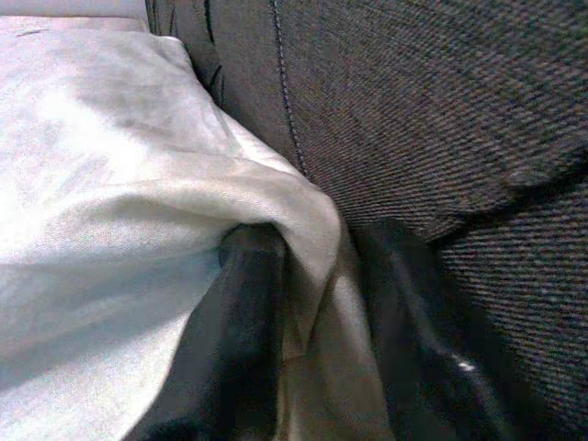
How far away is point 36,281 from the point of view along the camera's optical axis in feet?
0.27

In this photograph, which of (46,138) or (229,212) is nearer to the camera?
(229,212)

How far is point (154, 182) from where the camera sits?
0.08 m

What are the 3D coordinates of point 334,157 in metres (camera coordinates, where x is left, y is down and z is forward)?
(-0.011, -0.017, 0.109)

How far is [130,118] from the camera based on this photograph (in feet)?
0.46

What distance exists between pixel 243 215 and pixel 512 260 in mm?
55

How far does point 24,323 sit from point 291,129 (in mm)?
93

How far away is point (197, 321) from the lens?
0.06 meters

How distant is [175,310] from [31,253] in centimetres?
3.3

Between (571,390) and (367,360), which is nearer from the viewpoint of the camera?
(571,390)

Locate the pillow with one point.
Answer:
(139, 175)

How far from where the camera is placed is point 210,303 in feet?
0.22

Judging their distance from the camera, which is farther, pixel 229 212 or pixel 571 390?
pixel 229 212

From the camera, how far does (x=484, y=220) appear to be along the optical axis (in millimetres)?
71

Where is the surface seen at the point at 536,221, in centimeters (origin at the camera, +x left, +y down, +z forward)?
(-4.1, 0.1, 6.4)

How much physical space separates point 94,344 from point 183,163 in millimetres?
54

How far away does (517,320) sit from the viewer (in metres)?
0.07

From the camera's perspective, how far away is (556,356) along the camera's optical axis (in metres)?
0.07

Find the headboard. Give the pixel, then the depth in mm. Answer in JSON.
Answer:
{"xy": [441, 102], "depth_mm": 70}
